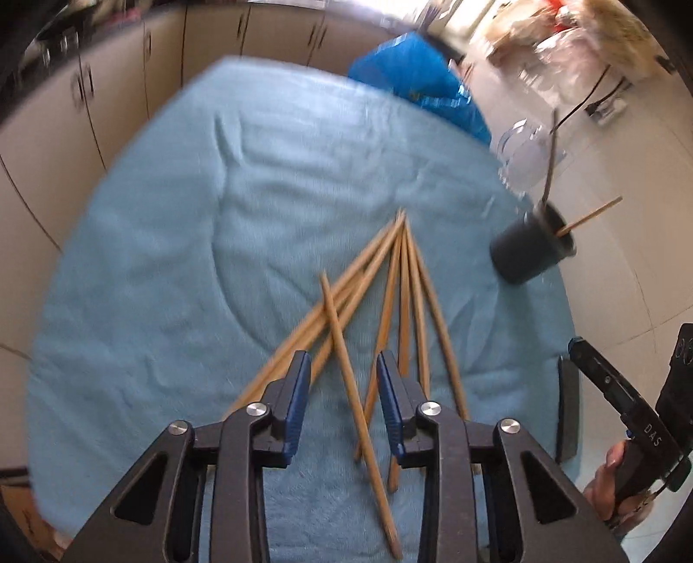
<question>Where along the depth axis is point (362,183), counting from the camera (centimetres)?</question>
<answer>27.9 cm</answer>
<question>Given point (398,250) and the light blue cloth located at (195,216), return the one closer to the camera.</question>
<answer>the light blue cloth located at (195,216)</answer>
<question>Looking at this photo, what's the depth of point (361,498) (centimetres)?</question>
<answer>15.0 cm</answer>
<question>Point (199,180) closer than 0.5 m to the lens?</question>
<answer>yes</answer>
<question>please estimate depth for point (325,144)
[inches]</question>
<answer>11.3 in</answer>
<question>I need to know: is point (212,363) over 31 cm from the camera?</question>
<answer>no</answer>
